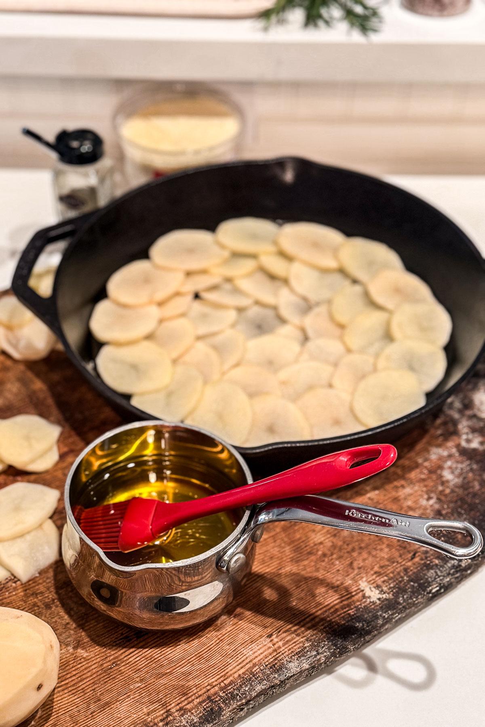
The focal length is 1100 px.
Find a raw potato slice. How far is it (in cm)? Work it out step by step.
Location: (187, 250)
Opposite edges: (148, 250), (227, 251)
Span in the image = sqrt((227 - 148)^2 + (251 - 250)^2) = 79 px
Real span ≈ 6.1 cm
Distance from the camera = focal length * real span / span in the image = 1100 * 6.1 / 79 = 84.9 cm
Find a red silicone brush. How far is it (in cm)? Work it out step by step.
Location: (281, 486)
Opposite edges: (85, 534), (395, 455)
Span in the image = sqrt((395 - 85)^2 + (534 - 455)^2) = 320 px
Real span ≈ 17.7 cm
Distance from the camera = focal length * real span / span in the image = 1100 * 17.7 / 320 = 60.8 cm
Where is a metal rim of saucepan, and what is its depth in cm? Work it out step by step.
Location: (154, 566)
Opposite edges: (64, 487), (250, 513)
Span in the image = sqrt((250 - 64)^2 + (513 - 487)^2) = 188 px
Real span ≈ 10.2 cm
Distance from the camera = focal length * real span / span in the image = 1100 * 10.2 / 188 = 59.7 cm
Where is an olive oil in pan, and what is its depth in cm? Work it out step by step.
Location: (166, 491)
Opposite edges: (93, 475), (230, 532)
Span in the image = sqrt((230 - 93)^2 + (532 - 475)^2) = 148 px
Real span ≈ 8.9 cm
Distance from the camera = focal length * real span / span in the image = 1100 * 8.9 / 148 = 66.1 cm
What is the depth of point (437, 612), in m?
0.661
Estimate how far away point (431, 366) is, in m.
0.765
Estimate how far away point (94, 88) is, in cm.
96.8
